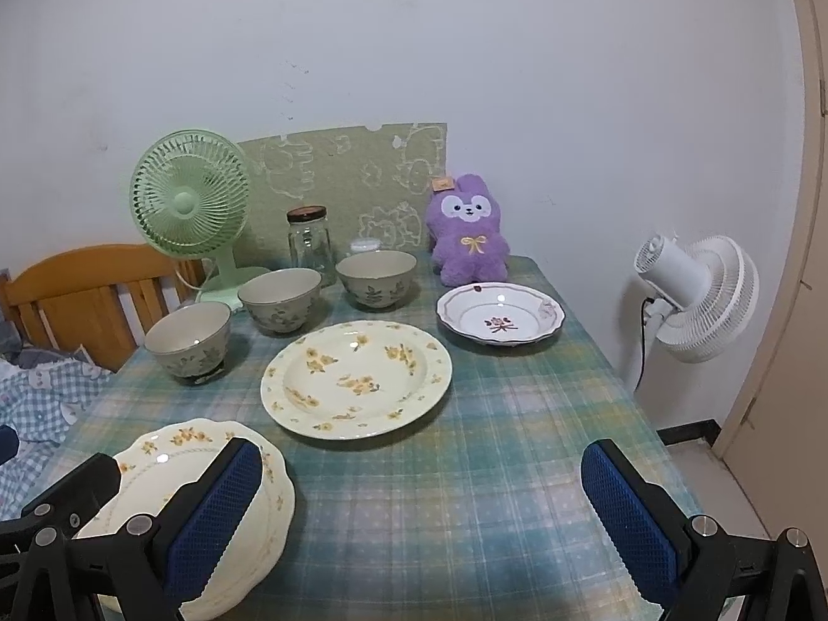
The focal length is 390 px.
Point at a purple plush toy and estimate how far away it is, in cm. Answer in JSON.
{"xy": [462, 217], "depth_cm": 65.1}
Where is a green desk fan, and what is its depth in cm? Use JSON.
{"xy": [191, 180], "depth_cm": 47.4}
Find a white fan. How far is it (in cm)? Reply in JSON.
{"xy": [706, 282], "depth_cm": 61.6}
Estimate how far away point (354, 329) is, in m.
0.48
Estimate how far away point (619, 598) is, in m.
0.20
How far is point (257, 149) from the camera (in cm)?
66.8
